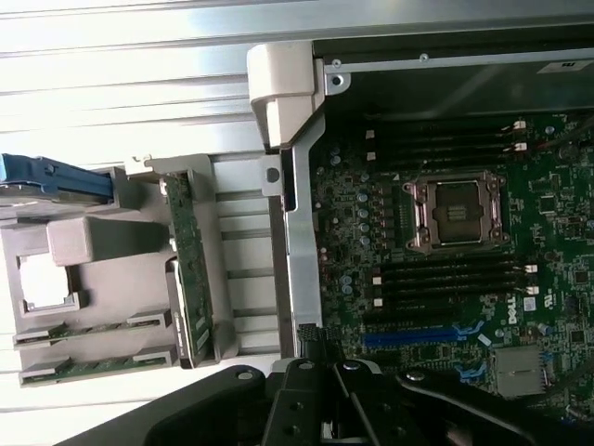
Operator: Is the gap between the camera and the point at x=260, y=86 smaller than 10 cm?
Robot: No.
Operator: Straight-line distance, the point at x=383, y=407 to the point at x=183, y=380 (centimeters)? Tell me briefly.
Robot: Somewhere around 33.3 cm.
Operator: How far apart are the point at x=127, y=236 and the point at x=355, y=323 in real space, point to point (centimeters)? Tell me briefly.
Robot: It's about 22.0 cm.
Operator: camera to the point at x=311, y=249 distance pls
Answer in centimeters. Tell me briefly.
Robot: The point at x=311, y=249 sits about 20.5 cm away.
Operator: how far is the point at x=260, y=86 from the point at x=311, y=249 in real life
Answer in centimeters. Tell me briefly.
Robot: My estimate is 9.6 cm.
Operator: camera to the point at x=183, y=380 distance pls
Answer in centimeters. Tell me briefly.
Robot: 36.7 cm from the camera.
Operator: Which is the closer of the two, the point at x=135, y=177 or the point at x=355, y=323? Tell me briefly.
Robot: The point at x=135, y=177 is closer to the camera.
